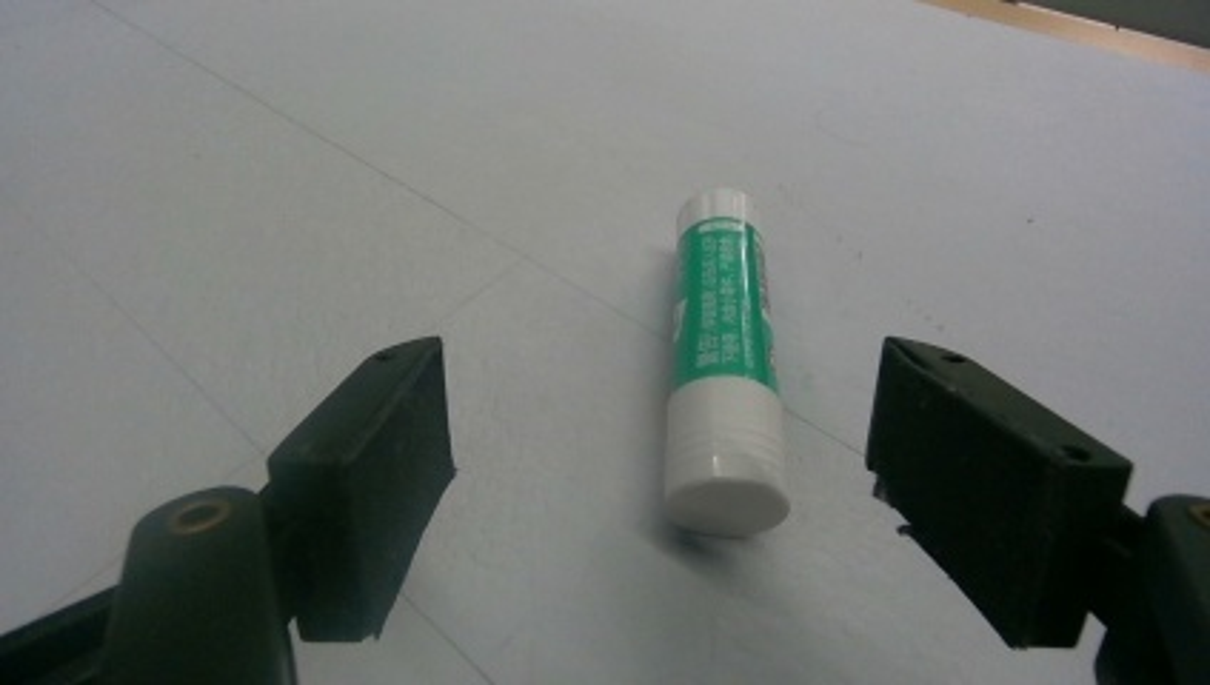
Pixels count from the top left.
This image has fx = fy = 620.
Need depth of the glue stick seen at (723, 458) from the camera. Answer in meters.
0.125 meters
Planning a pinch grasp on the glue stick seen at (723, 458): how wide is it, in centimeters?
2.2 centimeters
